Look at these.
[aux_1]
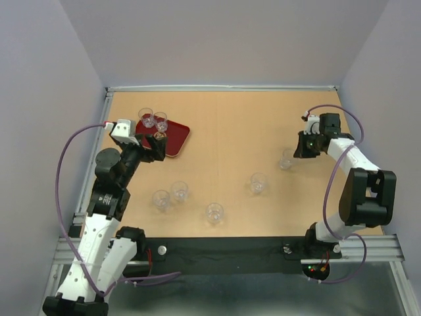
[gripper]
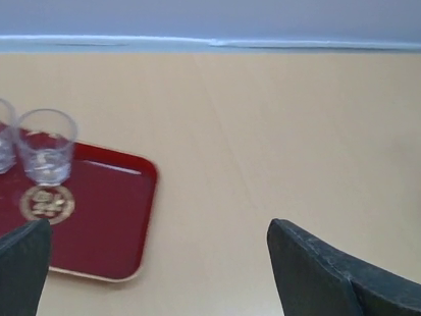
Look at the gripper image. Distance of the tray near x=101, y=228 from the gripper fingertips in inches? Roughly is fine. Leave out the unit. 12
